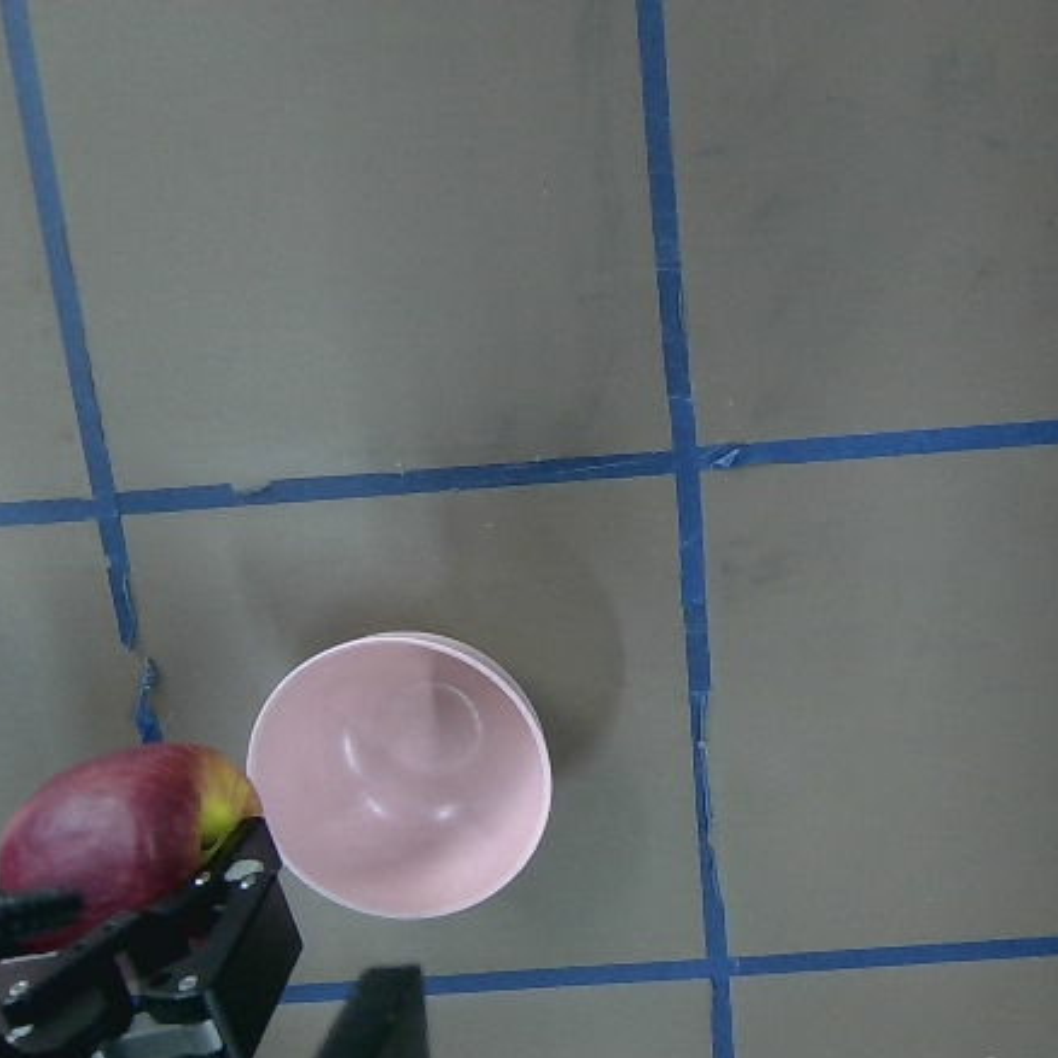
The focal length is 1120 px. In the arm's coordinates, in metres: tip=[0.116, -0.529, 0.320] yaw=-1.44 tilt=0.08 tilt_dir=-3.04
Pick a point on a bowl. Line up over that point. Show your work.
Bowl: pixel (399, 771)
Spot straight below the gripper: (711, 582)
Offset right in the picture ≈ -0.140 m
Offset up in the picture ≈ -0.083 m
Picture right, in the arm's axes = (cos(yaw), sin(yaw)) = (cos(-1.44), sin(-1.44)) = (0.130, -0.991)
Picture up, in the arm's axes = (-sin(yaw), cos(yaw)) = (0.991, 0.130)
Move = offset right · picture right + offset up · picture up = -0.140 · (0.130, -0.991) + (-0.083) · (0.991, 0.130) = (-0.100, 0.128) m
Goal = tip + move = (0.116, -0.529) + (-0.100, 0.128) = (0.016, -0.401) m
Distance to move = √((-0.100)² + 0.128²) = 0.162 m
Lined up before the move (within 0.02 m)? 0.162 ≥ 0.02, so no
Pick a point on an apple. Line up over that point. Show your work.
Apple: pixel (121, 827)
Spot straight below the gripper: (711, 582)
Offset right in the picture ≈ -0.181 m
Offset up in the picture ≈ -0.042 m
Picture right, in the arm's axes = (cos(yaw), sin(yaw)) = (cos(-1.44), sin(-1.44)) = (0.130, -0.991)
Picture up, in the arm's axes = (-sin(yaw), cos(yaw)) = (0.991, 0.130)
Move = offset right · picture right + offset up · picture up = -0.181 · (0.130, -0.991) + (-0.042) · (0.991, 0.130) = (-0.065, 0.174) m
Goal = tip + move = (0.116, -0.529) + (-0.065, 0.174) = (0.051, -0.355) m
Distance to move = √((-0.065)² + 0.174²) = 0.186 m
Lined up before the move (within 0.02 m)? 0.186 ≥ 0.02, so no
